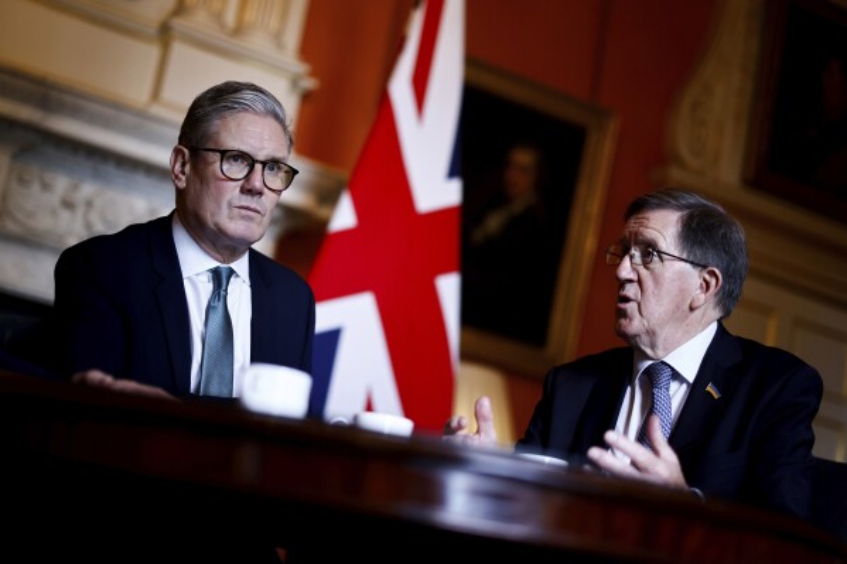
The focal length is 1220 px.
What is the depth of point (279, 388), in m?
1.764
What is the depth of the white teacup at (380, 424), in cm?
202.7
